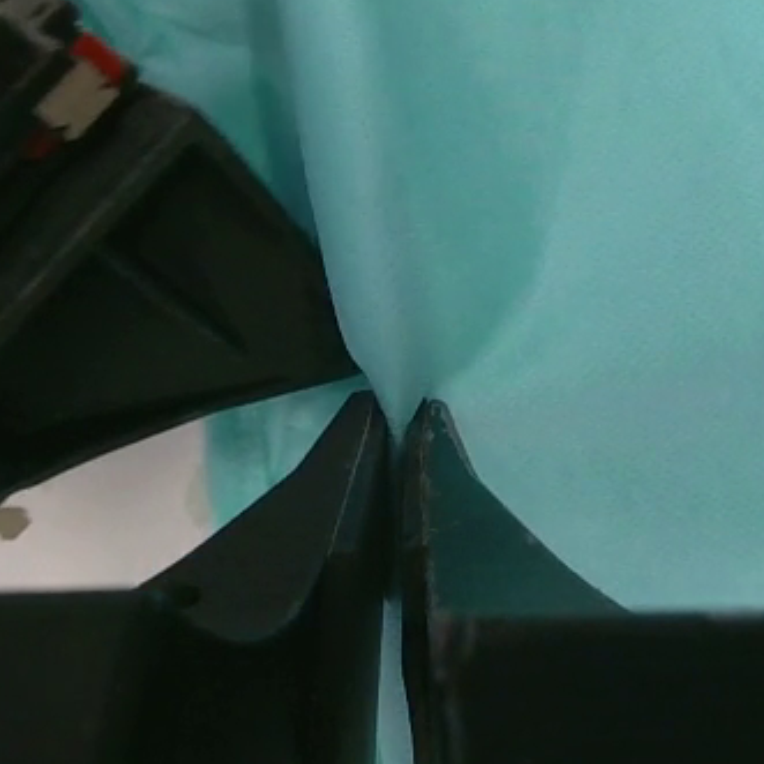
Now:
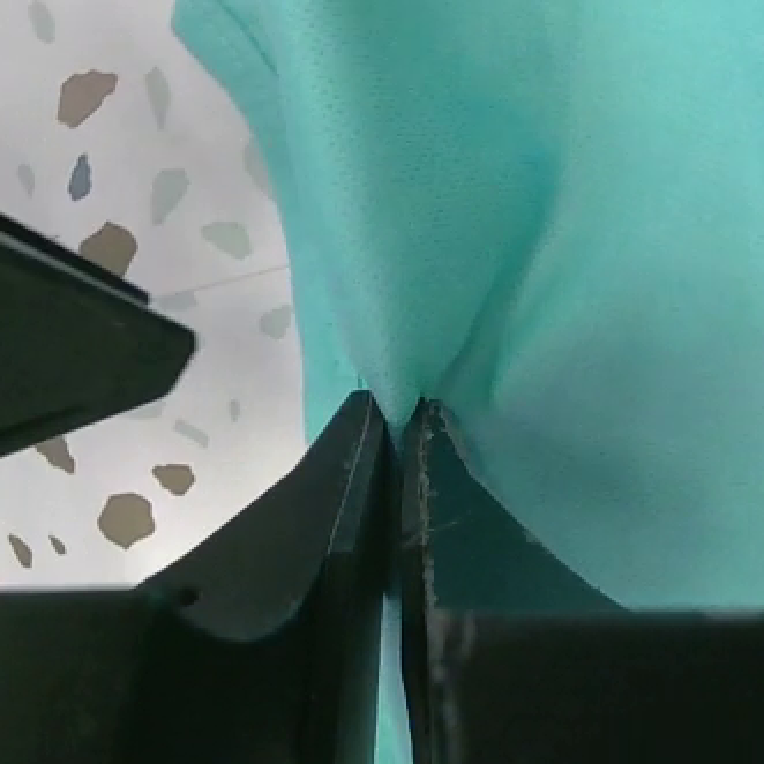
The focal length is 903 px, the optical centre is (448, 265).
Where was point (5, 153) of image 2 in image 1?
out of view
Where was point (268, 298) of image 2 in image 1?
hidden
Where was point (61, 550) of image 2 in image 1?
out of view
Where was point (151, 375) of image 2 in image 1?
moved
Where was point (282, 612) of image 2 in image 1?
on the gripper
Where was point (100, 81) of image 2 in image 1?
out of view
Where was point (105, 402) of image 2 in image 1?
moved
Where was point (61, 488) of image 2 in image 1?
out of view
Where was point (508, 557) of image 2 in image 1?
on the gripper
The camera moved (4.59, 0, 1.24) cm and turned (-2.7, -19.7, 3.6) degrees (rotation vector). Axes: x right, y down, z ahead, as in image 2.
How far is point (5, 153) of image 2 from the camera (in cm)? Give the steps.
Same point in image 1: out of view, so can't triangulate
Depth ≈ 24.0 cm
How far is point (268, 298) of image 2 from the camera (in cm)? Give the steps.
Same point in image 1: hidden, so can't triangulate
Depth ≈ 21.7 cm
